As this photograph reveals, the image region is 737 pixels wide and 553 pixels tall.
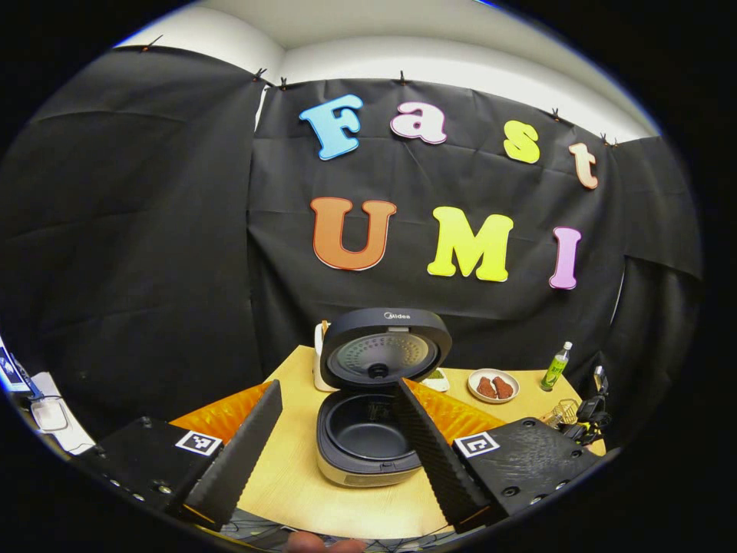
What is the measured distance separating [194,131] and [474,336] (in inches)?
52.75

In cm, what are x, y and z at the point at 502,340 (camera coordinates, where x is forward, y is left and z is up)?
(88.6, -56.6, -29.9)

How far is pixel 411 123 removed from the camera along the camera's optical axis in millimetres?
777

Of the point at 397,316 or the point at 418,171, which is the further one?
the point at 418,171

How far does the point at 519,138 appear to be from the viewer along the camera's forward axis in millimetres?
719

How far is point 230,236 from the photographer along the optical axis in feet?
2.573

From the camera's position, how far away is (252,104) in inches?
27.39

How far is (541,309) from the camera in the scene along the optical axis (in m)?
0.830

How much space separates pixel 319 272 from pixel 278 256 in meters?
0.177

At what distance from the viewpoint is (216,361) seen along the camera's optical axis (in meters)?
0.755

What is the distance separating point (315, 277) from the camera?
91.2cm

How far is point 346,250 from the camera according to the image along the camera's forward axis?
2.961ft

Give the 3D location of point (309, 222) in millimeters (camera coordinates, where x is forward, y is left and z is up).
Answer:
(891, 224, 235)

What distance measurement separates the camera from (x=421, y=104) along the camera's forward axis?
0.746 meters

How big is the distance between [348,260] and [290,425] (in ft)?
2.145

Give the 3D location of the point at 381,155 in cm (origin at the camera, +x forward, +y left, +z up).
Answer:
(83.2, -6.0, 52.3)

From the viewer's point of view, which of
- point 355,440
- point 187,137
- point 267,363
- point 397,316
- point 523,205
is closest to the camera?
point 397,316

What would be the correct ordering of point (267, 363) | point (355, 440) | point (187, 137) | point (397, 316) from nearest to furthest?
point (397, 316)
point (355, 440)
point (187, 137)
point (267, 363)

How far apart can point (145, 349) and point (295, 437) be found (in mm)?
546

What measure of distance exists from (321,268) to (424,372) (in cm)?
61.0

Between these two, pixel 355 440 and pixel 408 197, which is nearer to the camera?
pixel 355 440

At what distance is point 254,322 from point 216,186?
25.28 inches

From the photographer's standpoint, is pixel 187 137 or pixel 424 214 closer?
pixel 187 137
